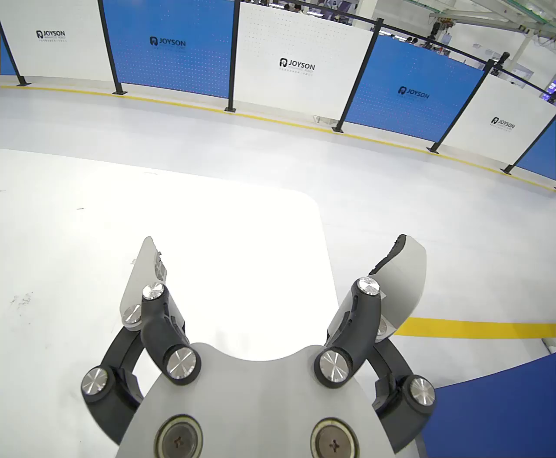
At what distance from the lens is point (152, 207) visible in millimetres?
373

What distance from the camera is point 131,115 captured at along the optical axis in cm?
202.9

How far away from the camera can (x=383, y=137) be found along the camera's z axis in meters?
2.707

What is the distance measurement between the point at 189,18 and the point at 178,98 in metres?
0.796

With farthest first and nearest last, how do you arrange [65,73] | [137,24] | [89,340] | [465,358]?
1. [65,73]
2. [137,24]
3. [465,358]
4. [89,340]

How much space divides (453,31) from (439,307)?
4486 mm

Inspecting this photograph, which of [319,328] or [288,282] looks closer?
[319,328]

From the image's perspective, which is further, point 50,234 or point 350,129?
point 350,129

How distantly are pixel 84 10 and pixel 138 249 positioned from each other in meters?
2.970

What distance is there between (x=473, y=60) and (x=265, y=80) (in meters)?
2.416

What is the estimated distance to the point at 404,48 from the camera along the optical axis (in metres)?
1.952

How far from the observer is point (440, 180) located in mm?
2208

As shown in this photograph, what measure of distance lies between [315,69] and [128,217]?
8.125ft

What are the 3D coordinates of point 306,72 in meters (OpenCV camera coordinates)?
(0.383, -1.553, 2.139)

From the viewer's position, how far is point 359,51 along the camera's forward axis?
1988 millimetres

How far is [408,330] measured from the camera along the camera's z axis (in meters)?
1.046

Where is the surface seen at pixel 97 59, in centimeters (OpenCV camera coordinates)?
(-185.1, -171.2, 206.3)

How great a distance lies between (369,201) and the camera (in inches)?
67.33

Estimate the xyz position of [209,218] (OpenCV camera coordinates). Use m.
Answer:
(-0.110, 0.001, 0.374)

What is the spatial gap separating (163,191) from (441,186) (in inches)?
105.87

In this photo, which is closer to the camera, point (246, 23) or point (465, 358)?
point (465, 358)

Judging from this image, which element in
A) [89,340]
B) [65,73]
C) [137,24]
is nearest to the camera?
[89,340]

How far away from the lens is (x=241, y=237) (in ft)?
1.160
